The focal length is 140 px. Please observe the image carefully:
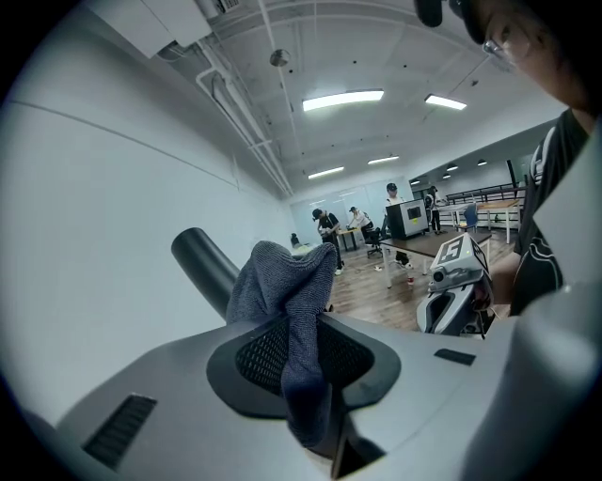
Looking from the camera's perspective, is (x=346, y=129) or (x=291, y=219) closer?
(x=346, y=129)

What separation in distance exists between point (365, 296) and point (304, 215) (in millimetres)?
3851

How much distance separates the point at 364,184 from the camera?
4.971 m

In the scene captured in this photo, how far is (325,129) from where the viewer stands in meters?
3.247

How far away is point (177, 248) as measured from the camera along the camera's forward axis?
0.395 ft

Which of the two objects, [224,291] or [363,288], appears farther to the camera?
[363,288]

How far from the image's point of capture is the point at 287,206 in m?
5.303

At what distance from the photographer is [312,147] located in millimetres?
4119

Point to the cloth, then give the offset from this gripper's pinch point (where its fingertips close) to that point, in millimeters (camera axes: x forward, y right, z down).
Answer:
[287,302], offset (-13, -17, -10)

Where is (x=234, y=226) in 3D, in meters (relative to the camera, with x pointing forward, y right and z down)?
(1.681, -0.812, -0.191)

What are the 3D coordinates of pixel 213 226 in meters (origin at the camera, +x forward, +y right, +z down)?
(1.271, -0.853, -0.151)

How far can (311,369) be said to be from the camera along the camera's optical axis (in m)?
0.087

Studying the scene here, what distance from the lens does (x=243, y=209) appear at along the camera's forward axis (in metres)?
2.048

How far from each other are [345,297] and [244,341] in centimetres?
247.7

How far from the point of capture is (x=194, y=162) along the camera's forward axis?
1142mm

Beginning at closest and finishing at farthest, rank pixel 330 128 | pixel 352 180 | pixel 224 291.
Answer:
pixel 224 291, pixel 330 128, pixel 352 180

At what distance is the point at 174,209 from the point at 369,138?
5.701m

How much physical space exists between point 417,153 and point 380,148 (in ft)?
5.511
